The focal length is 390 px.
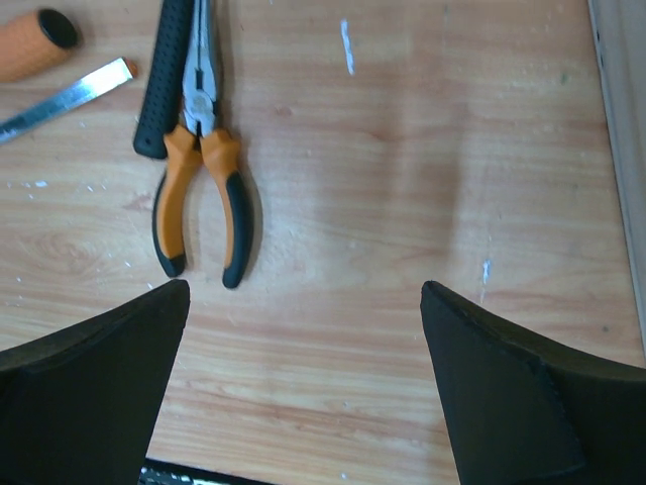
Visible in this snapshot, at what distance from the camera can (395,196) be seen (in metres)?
0.219

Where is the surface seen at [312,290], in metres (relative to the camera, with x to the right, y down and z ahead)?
(-0.005, 0.031, 0.243)

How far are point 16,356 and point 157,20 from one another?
0.207 m

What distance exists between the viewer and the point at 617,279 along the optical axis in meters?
0.207

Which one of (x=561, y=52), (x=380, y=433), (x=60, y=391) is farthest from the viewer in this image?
(x=380, y=433)

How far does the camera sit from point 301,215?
23.2 centimetres

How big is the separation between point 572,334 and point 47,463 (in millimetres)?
242

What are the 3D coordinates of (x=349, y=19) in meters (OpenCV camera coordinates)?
(0.015, -0.113, 0.201)

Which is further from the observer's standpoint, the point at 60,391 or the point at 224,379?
the point at 224,379

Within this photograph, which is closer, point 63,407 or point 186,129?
point 63,407

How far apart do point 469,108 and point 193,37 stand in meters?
0.149

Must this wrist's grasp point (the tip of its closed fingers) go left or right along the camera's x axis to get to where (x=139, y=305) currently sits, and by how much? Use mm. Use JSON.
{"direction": "left", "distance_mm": 46}

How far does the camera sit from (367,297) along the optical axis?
0.237m

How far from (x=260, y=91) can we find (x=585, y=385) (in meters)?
0.205

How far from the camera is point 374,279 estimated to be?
23.3cm

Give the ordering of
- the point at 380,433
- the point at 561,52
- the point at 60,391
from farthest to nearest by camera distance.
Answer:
the point at 380,433 > the point at 561,52 > the point at 60,391

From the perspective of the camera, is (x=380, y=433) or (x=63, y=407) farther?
(x=380, y=433)

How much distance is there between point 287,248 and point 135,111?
12.3 centimetres

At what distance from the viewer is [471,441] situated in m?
0.102

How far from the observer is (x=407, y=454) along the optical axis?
0.258 m

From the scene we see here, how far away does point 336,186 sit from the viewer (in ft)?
0.734

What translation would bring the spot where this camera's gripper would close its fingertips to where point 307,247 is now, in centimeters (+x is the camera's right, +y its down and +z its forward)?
(-0.1, -1.5, 8.7)

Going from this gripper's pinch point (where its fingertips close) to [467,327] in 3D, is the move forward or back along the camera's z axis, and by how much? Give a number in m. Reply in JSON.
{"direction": "back", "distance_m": 0.045}

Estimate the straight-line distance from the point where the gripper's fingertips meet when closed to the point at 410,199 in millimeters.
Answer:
98

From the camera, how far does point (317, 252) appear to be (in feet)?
0.773

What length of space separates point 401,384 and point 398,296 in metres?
0.059

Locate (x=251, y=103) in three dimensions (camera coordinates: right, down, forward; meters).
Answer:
(-0.039, -0.077, 0.221)
